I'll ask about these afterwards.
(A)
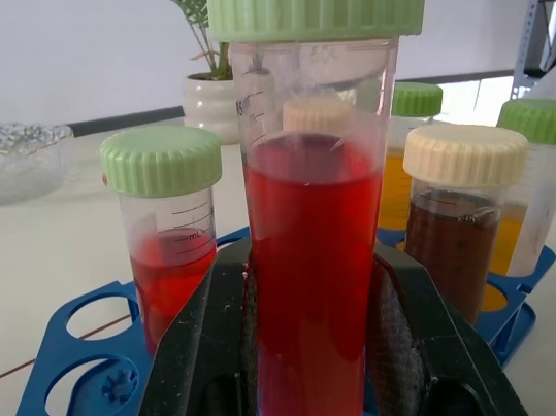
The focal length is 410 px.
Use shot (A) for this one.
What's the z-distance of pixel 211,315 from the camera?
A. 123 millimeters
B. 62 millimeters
B
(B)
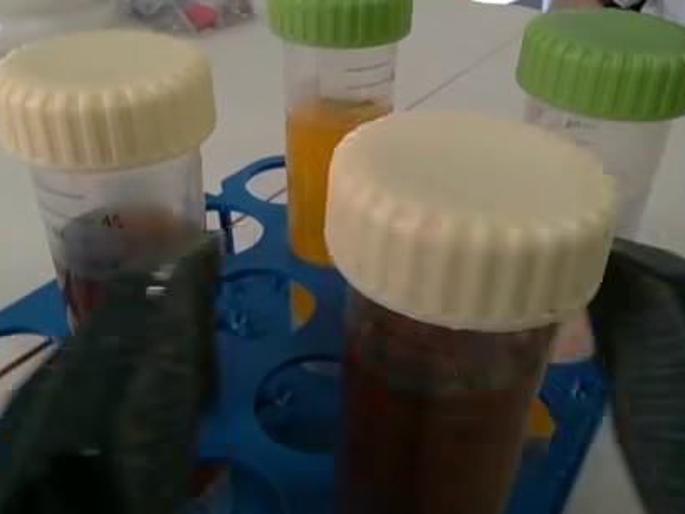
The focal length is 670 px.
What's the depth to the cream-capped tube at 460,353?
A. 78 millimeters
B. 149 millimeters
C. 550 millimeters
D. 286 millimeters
A
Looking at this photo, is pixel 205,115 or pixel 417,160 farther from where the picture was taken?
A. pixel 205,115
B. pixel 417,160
A
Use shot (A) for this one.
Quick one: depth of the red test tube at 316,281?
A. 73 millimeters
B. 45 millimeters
A
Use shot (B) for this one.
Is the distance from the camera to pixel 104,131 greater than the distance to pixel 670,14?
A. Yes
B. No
B
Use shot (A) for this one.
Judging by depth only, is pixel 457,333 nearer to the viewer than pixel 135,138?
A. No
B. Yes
B
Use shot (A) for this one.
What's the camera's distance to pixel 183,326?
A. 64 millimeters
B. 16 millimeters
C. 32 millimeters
A
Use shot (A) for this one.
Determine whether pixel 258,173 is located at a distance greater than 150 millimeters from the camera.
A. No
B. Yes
A
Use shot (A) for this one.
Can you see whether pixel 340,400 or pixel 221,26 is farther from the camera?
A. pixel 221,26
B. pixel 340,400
B
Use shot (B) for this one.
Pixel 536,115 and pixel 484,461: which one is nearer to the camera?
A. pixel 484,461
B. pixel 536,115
A
